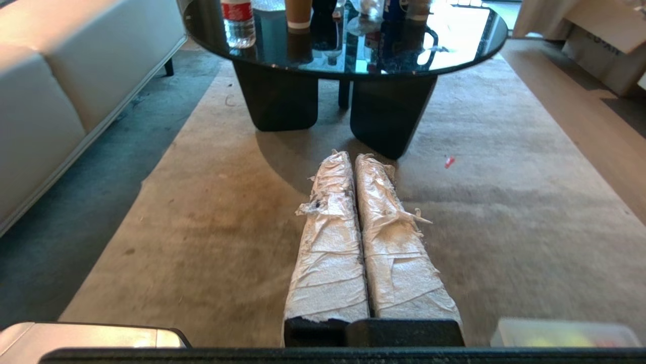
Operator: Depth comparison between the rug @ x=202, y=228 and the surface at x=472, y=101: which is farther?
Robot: The surface at x=472, y=101
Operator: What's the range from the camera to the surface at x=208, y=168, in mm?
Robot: 1067 millimetres
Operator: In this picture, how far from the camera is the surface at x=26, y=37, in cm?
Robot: 78.1 centimetres
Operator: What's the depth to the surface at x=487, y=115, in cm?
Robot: 134.2 centimetres
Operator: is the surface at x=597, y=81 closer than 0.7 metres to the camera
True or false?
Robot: False
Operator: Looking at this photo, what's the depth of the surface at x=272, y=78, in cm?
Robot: 104.3 centimetres
